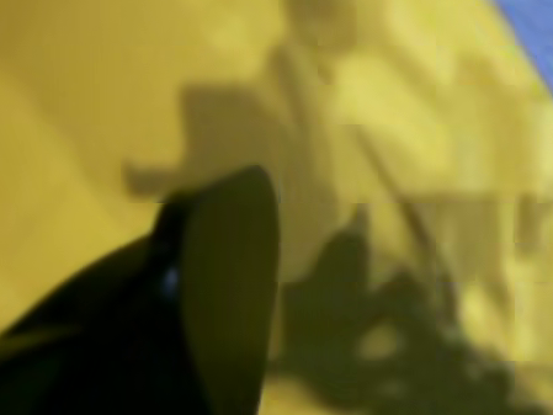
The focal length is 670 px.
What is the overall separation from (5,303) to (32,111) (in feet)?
0.321

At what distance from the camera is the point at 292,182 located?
300mm

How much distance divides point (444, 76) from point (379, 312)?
0.107 m

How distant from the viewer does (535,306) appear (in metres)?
0.265

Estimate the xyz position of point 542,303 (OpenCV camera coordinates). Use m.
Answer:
(0.110, 0.040, 0.263)

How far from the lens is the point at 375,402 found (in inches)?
12.14

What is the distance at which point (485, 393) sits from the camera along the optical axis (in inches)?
11.16

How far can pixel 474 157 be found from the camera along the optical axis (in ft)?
0.863

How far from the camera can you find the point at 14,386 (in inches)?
2.73

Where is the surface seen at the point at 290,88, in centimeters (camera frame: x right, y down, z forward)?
(0.7, -4.9, 29.0)

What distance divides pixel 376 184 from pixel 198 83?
87 millimetres

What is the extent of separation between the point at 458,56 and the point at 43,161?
19.9 centimetres

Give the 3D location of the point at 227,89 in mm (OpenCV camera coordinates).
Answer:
(-18, -49, 303)

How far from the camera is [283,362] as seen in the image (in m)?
0.323

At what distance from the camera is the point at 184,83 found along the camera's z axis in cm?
31.1

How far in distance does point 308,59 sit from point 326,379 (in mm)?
145

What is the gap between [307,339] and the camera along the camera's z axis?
12.39 inches

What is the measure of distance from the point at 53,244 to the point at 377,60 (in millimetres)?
183
